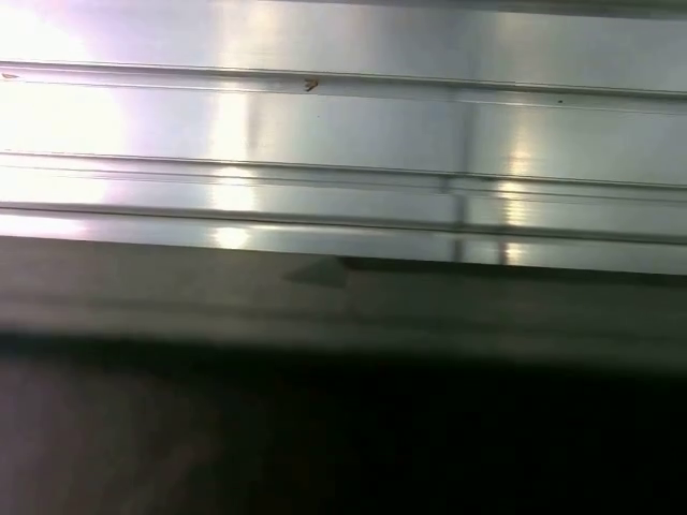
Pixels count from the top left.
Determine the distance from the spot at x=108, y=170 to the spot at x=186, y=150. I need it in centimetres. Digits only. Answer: 3.6
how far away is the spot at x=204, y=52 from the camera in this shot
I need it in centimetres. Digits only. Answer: 19.1
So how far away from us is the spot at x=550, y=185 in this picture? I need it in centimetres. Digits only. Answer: 19.0
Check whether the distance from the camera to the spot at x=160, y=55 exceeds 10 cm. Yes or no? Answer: yes
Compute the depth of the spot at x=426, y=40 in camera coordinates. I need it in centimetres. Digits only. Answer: 19.0
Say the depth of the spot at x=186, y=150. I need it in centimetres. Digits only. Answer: 19.9
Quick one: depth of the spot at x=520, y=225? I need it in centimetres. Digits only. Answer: 17.9
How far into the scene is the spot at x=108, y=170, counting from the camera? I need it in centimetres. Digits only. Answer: 19.3
